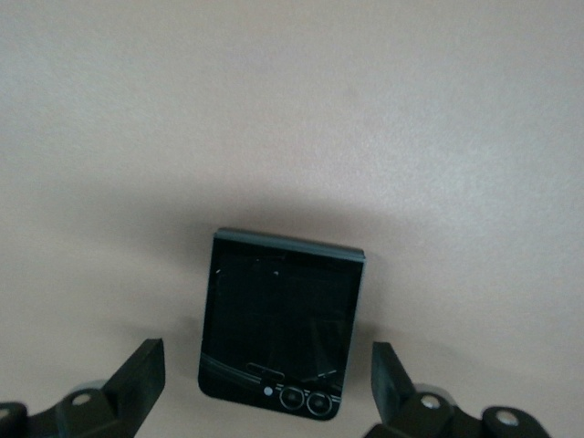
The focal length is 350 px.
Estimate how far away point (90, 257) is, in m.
0.190
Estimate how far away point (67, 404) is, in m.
0.102
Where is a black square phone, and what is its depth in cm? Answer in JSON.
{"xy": [283, 294], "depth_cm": 16.5}
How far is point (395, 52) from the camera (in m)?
0.165
